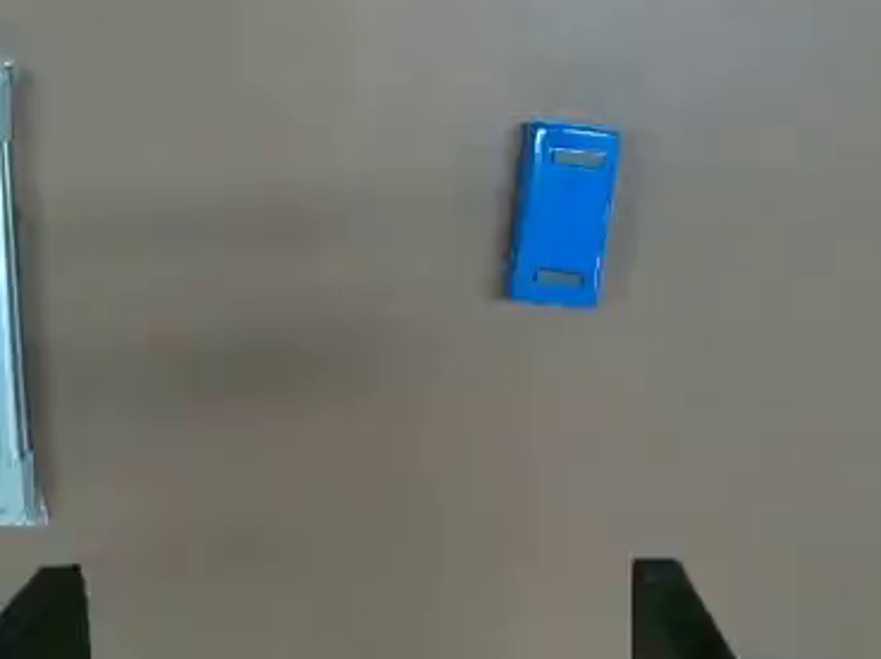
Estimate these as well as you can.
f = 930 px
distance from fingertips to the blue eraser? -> Approximately 40.8cm.
